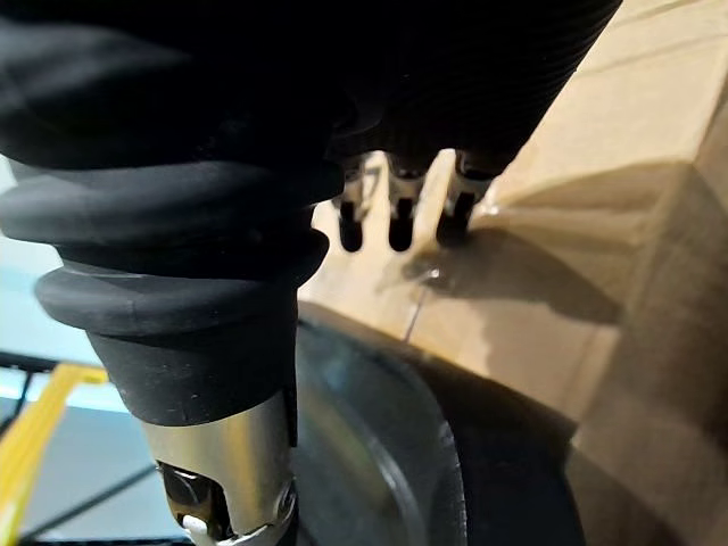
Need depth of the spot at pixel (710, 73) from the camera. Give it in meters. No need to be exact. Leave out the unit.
0.11

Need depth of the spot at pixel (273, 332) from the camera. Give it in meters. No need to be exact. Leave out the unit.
0.07

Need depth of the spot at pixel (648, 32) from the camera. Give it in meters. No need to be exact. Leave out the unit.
0.12

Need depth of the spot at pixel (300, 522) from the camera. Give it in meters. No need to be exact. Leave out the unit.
0.11

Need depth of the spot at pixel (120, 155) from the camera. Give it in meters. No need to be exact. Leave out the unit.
0.04

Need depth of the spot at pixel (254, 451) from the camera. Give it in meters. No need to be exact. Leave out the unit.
0.08

